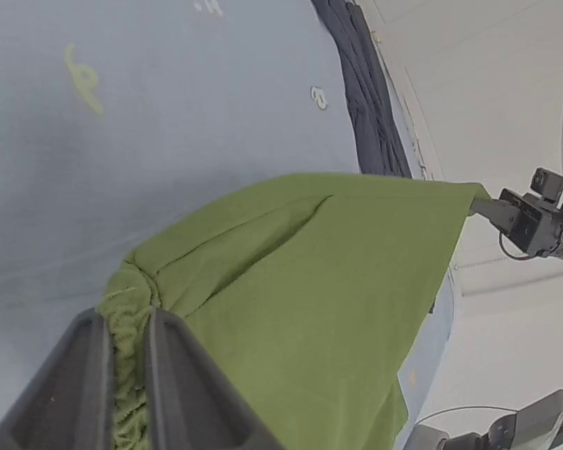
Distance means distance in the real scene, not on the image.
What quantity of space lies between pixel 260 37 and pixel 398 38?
68.9 cm

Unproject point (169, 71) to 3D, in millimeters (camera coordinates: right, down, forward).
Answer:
(-87, -125, 272)

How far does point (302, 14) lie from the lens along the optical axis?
1.802ft

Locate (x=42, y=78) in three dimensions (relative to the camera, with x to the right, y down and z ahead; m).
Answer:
(-0.141, -0.086, 0.174)

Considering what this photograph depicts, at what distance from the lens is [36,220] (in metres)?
0.167

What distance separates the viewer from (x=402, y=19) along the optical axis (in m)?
0.924

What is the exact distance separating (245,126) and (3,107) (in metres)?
0.233

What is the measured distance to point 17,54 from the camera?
0.159 meters

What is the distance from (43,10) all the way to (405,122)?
36.05 inches

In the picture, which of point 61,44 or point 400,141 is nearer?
point 61,44

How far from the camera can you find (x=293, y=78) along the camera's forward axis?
46.2 cm

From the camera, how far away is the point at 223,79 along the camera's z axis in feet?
1.092

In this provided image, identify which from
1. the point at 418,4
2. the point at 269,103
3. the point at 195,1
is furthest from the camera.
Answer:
the point at 418,4

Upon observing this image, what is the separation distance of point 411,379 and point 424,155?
0.574 m

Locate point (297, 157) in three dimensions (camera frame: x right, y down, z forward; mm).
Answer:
(19, -75, 424)

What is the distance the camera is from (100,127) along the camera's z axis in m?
0.209

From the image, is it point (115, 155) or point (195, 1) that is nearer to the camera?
point (115, 155)

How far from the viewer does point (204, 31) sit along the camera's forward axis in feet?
1.066

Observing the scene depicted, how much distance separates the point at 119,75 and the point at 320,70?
0.389 meters

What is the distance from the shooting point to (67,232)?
0.183m

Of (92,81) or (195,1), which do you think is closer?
(92,81)

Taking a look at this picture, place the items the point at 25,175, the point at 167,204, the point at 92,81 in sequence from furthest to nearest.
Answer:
the point at 167,204, the point at 92,81, the point at 25,175

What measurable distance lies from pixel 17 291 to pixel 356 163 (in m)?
0.504
